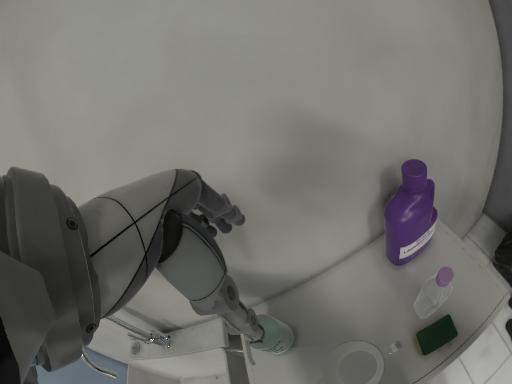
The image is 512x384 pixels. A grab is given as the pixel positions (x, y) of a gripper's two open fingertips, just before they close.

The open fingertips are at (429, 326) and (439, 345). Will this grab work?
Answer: No

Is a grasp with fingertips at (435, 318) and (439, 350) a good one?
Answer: Yes

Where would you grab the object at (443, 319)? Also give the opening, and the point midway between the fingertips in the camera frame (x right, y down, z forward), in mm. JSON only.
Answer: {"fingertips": [[429, 321], [439, 351]], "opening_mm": 86, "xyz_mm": [406, 327, 238]}

